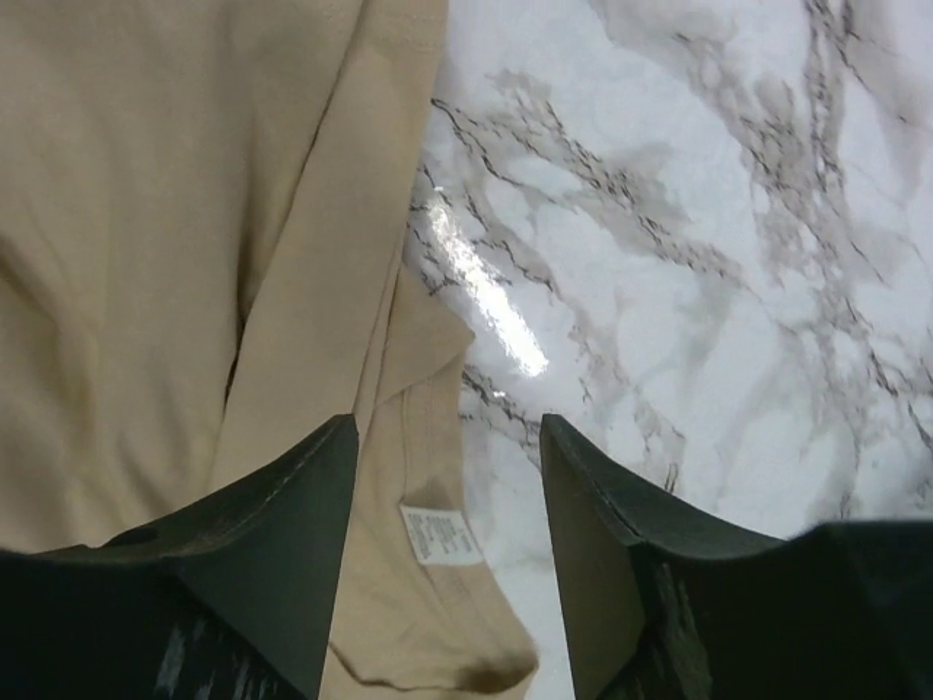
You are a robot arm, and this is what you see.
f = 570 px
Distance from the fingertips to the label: 0.112m.
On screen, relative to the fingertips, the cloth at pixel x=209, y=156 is higher.
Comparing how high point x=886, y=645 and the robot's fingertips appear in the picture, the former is lower.
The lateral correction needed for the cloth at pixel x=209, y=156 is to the left.
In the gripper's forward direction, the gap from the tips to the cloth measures 0.069m.
